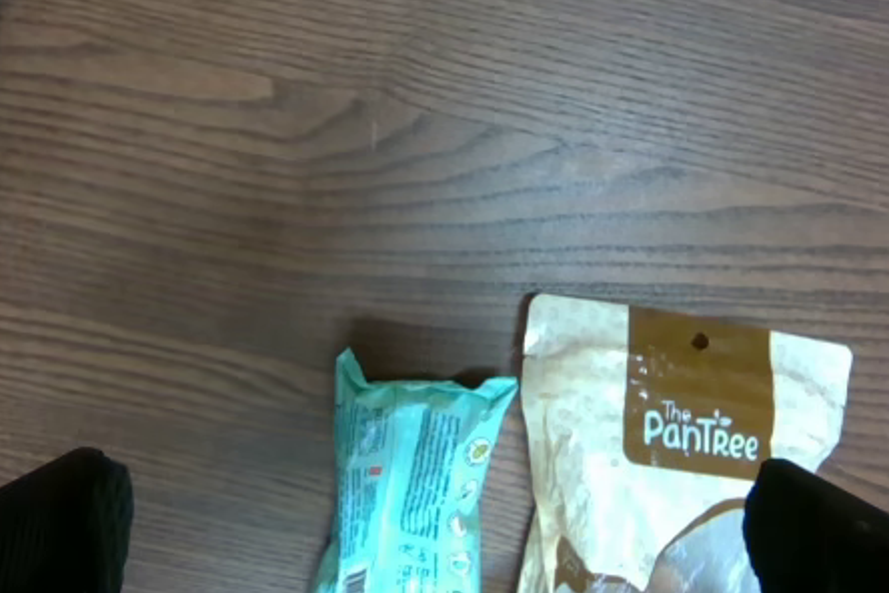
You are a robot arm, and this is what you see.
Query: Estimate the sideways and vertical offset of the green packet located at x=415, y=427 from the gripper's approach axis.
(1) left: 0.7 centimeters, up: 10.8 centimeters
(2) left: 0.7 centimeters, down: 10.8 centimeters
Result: 2
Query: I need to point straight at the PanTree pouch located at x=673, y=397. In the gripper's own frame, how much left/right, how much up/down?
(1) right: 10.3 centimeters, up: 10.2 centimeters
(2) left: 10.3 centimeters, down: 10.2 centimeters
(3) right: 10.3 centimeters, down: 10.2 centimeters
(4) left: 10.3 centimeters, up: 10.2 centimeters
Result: 3
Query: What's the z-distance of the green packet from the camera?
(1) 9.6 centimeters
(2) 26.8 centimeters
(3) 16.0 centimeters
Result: 2
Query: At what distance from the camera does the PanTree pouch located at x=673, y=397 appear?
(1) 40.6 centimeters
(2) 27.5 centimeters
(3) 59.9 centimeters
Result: 2
